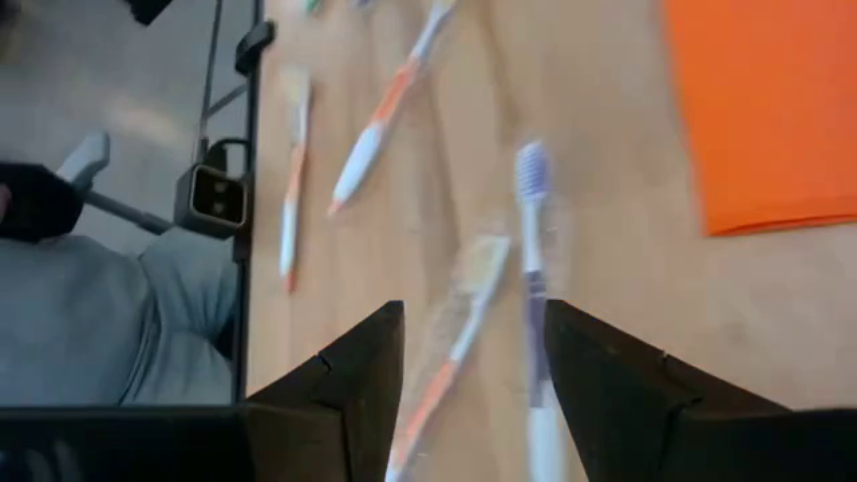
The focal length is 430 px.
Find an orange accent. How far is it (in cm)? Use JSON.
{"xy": [406, 74], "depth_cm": 29.4}
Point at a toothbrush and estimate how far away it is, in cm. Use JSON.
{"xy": [364, 153], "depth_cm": 29.0}
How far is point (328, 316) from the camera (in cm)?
27.7
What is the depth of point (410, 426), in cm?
22.4
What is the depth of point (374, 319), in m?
0.092
